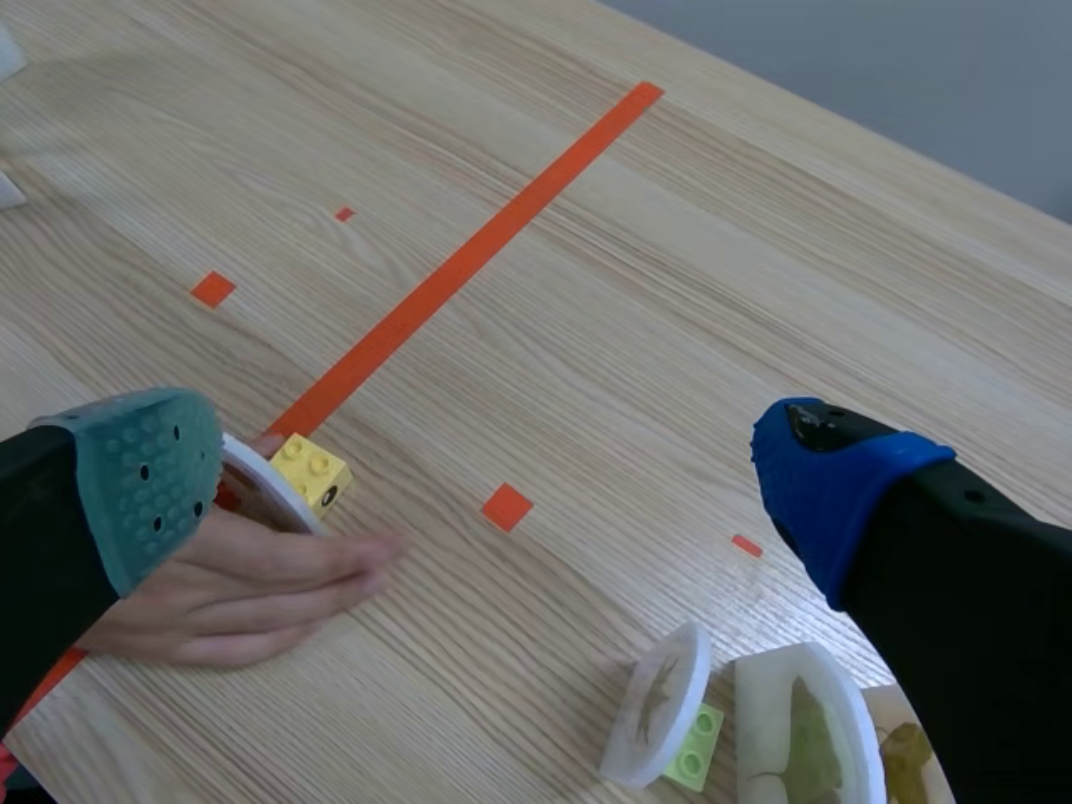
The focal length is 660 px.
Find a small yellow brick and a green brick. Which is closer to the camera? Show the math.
Small yellow brick: pixel (314, 473), depth ≈ 30.9 cm
Green brick: pixel (690, 766), depth ≈ 28.0 cm
Comparison: 28.0 < 30.9
Closer: green brick
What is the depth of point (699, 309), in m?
0.395
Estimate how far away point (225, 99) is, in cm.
45.6
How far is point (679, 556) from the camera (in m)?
0.324
